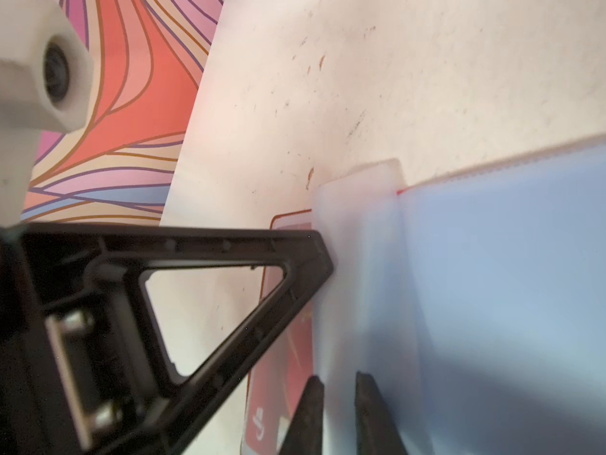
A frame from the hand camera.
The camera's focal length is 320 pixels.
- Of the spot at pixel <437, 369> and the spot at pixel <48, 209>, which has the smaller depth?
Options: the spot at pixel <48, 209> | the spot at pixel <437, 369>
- the spot at pixel <437, 369>
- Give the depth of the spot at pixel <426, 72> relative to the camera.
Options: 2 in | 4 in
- 4 in
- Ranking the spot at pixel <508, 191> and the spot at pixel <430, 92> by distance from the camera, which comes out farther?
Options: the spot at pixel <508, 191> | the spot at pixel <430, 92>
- the spot at pixel <430, 92>
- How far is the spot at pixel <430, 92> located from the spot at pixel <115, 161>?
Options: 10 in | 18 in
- 18 in
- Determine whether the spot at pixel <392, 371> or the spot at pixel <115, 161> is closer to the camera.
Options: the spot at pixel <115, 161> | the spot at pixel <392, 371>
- the spot at pixel <392, 371>
